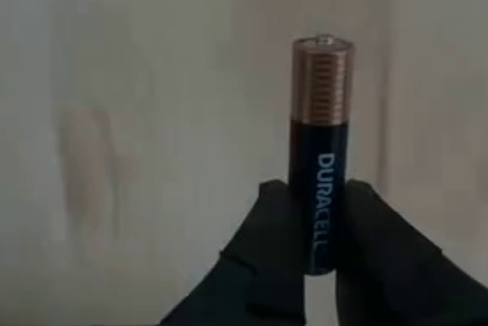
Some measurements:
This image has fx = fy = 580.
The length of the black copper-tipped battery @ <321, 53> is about 4 centimetres.
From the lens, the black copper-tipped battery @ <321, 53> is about 9 centimetres away.
